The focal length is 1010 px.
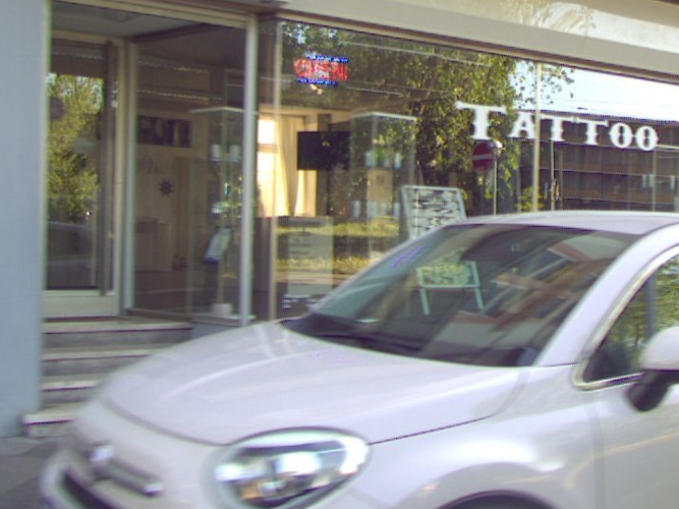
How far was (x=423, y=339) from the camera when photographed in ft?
11.3

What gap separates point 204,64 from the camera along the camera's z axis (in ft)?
46.6

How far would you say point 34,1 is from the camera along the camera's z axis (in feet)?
21.0

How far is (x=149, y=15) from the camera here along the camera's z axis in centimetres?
785

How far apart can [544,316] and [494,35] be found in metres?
5.39

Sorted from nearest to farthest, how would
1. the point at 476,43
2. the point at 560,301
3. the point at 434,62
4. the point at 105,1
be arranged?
the point at 560,301 < the point at 105,1 < the point at 476,43 < the point at 434,62

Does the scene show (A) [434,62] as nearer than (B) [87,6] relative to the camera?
No

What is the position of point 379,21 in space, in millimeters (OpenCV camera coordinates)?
(323, -1725, 7776)

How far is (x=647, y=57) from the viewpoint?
9.28 m

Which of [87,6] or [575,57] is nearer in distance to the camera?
[87,6]

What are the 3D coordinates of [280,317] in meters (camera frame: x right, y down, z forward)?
(-0.23, 0.24, 4.12)

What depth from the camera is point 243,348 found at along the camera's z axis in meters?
3.36

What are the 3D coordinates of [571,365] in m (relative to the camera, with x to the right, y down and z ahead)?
(1.06, 0.49, 4.57)

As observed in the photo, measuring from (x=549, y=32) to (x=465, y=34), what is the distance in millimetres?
825

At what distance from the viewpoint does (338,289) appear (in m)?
4.29

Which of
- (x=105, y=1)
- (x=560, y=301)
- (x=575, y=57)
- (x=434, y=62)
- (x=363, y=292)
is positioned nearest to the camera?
(x=560, y=301)

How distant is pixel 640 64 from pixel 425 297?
21.6ft

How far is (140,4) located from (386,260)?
11.5 ft

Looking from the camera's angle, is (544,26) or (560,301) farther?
(544,26)

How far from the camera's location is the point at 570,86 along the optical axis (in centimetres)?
1596

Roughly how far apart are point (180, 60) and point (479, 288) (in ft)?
36.7

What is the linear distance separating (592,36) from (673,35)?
3.31 ft

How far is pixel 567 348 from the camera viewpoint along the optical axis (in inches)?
185
